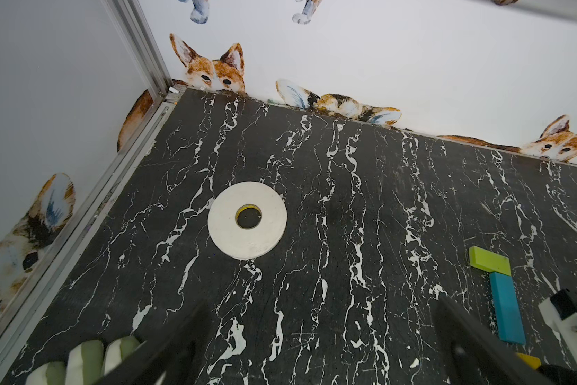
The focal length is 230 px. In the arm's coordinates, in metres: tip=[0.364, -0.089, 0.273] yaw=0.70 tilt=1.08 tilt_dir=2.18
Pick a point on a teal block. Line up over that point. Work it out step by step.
Teal block: pixel (507, 309)
Spot straight below the gripper: (289, 337)
Offset right in the image ≈ 0.319 m
Offset up in the image ≈ 0.034 m
Image right, in the arm's axes = (cos(yaw), sin(yaw)) = (cos(0.70), sin(0.70)) = (0.765, 0.644)
Image up, in the arm's axes = (-sin(yaw), cos(yaw)) = (-0.644, 0.765)
Move = offset right * image right + offset up * image up = 0.319 * (0.765, 0.644) + 0.034 * (-0.644, 0.765) = (0.222, 0.231) m
Target = tip + move = (0.364, -0.089) + (0.222, 0.231) = (0.586, 0.142) m
Length of the move = sqrt(0.222^2 + 0.231^2) = 0.320 m
Already lined up (within 0.02 m)? 0.320 >= 0.02, so no
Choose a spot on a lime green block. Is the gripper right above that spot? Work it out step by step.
Lime green block: pixel (488, 261)
Spot straight below the gripper: (289, 337)
Offset right in the image ≈ 0.319 m
Offset up in the image ≈ 0.099 m
Image right, in the arm's axes = (cos(yaw), sin(yaw)) = (cos(0.70), sin(0.70)) = (0.765, 0.644)
Image up, in the arm's axes = (-sin(yaw), cos(yaw)) = (-0.644, 0.765)
Move = offset right * image right + offset up * image up = 0.319 * (0.765, 0.644) + 0.099 * (-0.644, 0.765) = (0.180, 0.281) m
Target = tip + move = (0.364, -0.089) + (0.180, 0.281) = (0.544, 0.192) m
Length of the move = sqrt(0.180^2 + 0.281^2) = 0.334 m
Lined up (within 0.02 m)? 0.334 >= 0.02, so no
